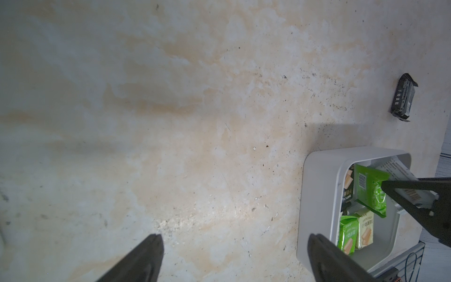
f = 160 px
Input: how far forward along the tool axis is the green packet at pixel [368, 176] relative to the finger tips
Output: about 0.139 meters
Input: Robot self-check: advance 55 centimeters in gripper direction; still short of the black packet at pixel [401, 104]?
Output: no
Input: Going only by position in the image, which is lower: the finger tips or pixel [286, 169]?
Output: the finger tips
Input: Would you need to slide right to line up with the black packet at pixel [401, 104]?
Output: yes
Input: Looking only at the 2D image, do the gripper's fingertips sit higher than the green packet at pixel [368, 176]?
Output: no
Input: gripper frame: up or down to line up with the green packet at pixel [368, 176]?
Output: down
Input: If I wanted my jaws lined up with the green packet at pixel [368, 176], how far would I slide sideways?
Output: right by 0.223 meters
